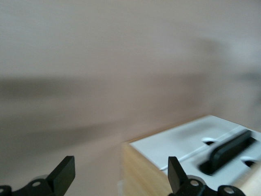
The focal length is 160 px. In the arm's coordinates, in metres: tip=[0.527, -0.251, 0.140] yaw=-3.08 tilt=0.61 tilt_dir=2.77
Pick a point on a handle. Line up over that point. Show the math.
Handle: pixel (228, 150)
Where the gripper would land: (82, 113)
Error right in the picture ≈ 0.209 m
Error up in the picture ≈ -0.069 m
Picture right, in the arm's axes = (cos(yaw), sin(yaw)) = (cos(-3.08), sin(-3.08)) = (-0.998, -0.062)
Picture up, in the arm's axes = (-sin(yaw), cos(yaw)) = (0.062, -0.998)
Move = error right × picture right + error up × picture up = 0.209 × (-0.998, -0.062) + (-0.069) × (0.062, -0.998) = (-0.213, 0.056) m
Goal = tip + move = (0.527, -0.251) + (-0.213, 0.056) = (0.314, -0.195) m
Distance to move = √((-0.213)² + 0.056²) = 0.220 m
Lined up before moving (within 0.02 m)? 0.220 ≥ 0.02, so no
